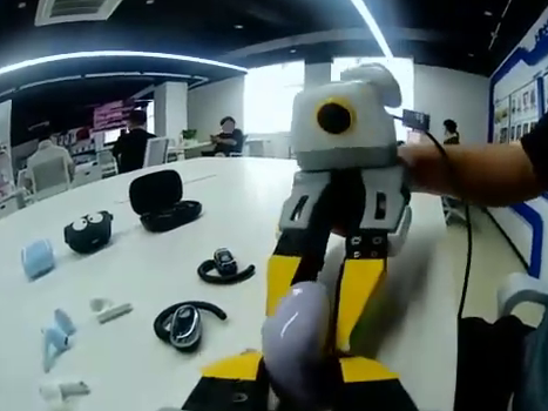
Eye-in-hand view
Operator: If I'm looking through this camera, how far away is the open black case at (x=163, y=195)? Tell me briefly.
Robot: Roughly 33.8cm.
Operator: What's the distance from my viewpoint to the lavender earbud case at (x=296, y=338)? Tell me briefly.
Robot: Looks like 7.9cm.
Operator: Range to the point at (x=288, y=288)? Tell me briefly.
Robot: Maybe 12.2cm.
Operator: Any idea how far the lavender earbud case at (x=296, y=338) is from the open black case at (x=163, y=195)? Tell me briefly.
Robot: About 31.6cm.
Operator: Looking at this photo, what's the depth of the point at (x=203, y=67)? Tell me briefly.
Robot: 499.4cm from the camera.
Operator: Guess how far the point at (x=370, y=32) is from the lens. Tell me briefly.
Robot: Depth: 310.8cm.
Operator: Which lies at a shorter distance from the camera: the point at (x=117, y=125) or the point at (x=330, y=251)? Answer in a sentence.
Robot: The closer one is the point at (x=330, y=251).
Operator: How far back from the lens is the point at (x=363, y=132)? Tell me briefly.
Robot: 15.3cm from the camera.
